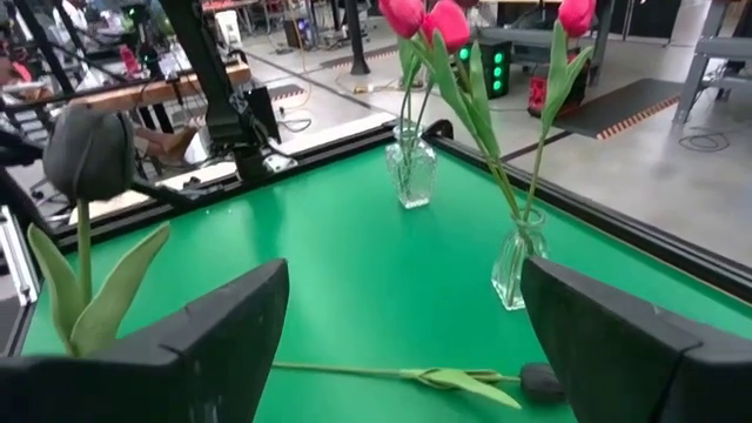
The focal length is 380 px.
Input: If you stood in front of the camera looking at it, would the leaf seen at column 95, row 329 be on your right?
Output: yes
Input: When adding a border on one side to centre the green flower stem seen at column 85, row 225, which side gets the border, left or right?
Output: left
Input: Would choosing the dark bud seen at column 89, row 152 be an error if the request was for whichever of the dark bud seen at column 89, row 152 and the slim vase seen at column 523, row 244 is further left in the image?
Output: no
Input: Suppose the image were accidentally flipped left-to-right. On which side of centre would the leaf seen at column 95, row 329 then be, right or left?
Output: right
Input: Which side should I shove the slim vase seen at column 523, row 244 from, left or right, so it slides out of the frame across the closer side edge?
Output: left
